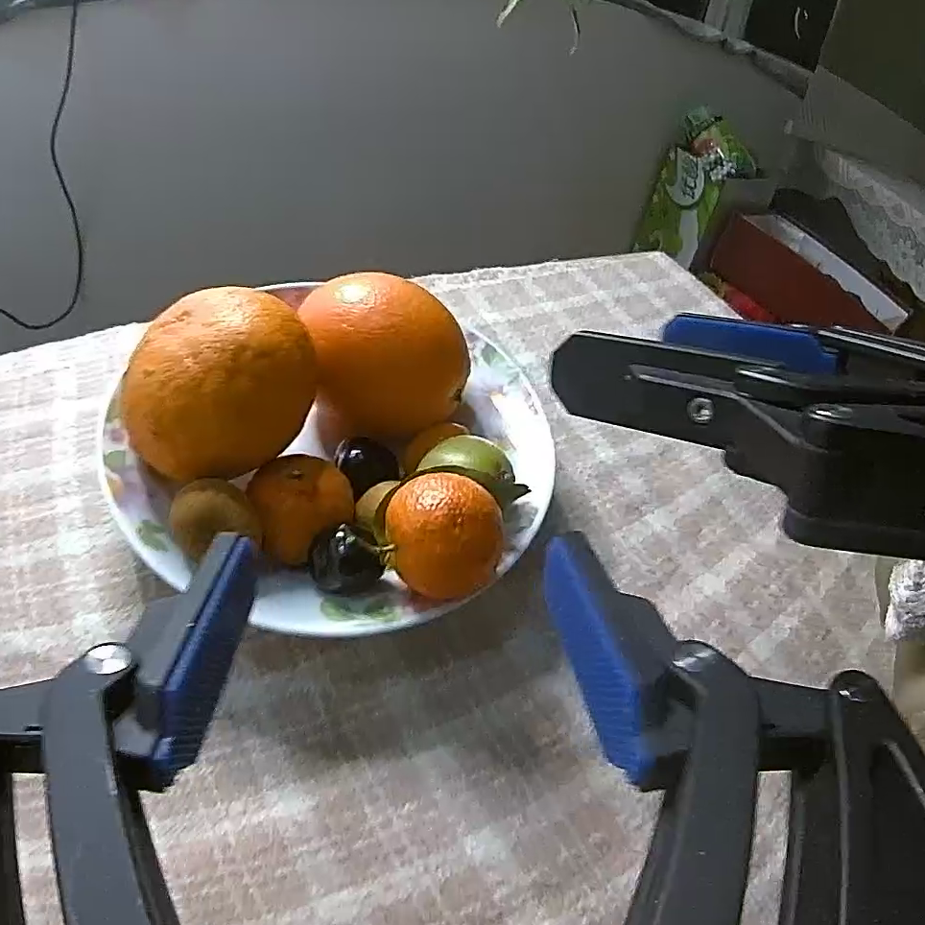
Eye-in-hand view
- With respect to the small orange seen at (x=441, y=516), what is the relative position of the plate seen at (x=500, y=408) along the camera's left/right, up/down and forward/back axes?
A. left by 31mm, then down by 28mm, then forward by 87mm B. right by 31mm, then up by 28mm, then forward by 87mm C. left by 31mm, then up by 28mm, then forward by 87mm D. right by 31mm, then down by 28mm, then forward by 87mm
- B
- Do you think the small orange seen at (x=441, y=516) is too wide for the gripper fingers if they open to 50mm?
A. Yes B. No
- B
